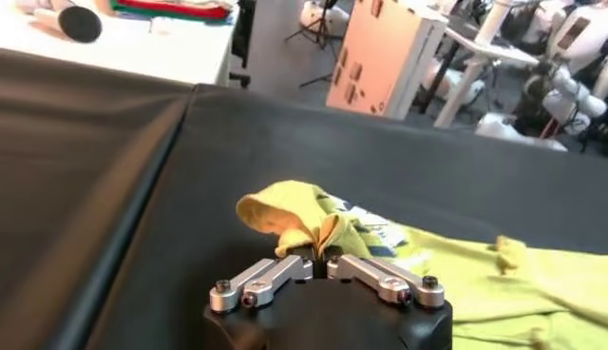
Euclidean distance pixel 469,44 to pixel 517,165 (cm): 92.8
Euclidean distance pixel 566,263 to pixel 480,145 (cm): 30.2
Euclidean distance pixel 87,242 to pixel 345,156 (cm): 35.4
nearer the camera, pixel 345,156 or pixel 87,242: pixel 87,242
